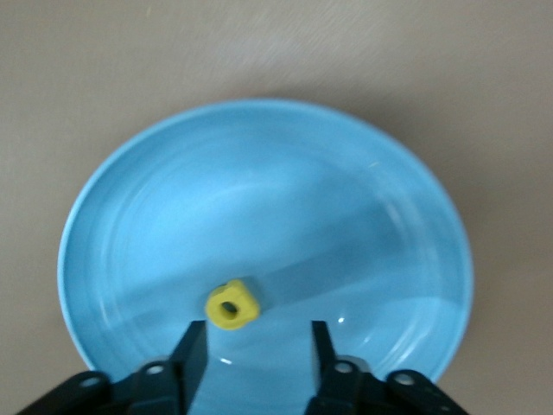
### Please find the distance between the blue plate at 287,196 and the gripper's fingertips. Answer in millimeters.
roughly 71mm

